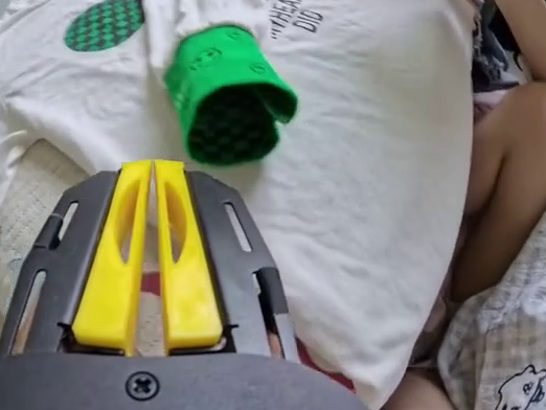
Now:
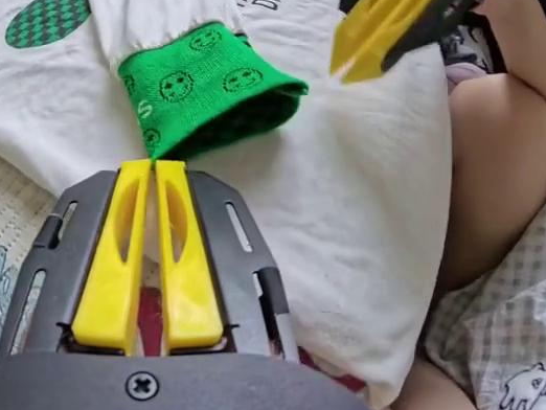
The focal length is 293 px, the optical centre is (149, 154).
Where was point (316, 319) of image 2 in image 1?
[314, 316]
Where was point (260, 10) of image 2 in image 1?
[300, 32]
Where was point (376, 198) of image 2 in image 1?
[384, 216]
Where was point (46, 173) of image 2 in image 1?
[98, 166]
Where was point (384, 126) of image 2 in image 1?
[402, 150]
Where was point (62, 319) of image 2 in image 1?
on the gripper
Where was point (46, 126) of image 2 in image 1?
[100, 125]
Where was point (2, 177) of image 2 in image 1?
[57, 166]
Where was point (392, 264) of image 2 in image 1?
[391, 277]
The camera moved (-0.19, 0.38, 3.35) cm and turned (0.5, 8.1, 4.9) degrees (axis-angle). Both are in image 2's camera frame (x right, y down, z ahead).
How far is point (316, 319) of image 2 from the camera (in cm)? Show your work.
Same point in image 1: (314, 316)
Lens distortion: too large to triangulate
Depth ≈ 13.3 cm
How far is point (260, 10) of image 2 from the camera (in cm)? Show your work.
Same point in image 1: (300, 32)
Lens distortion: too large to triangulate
Depth ≈ 26.4 cm
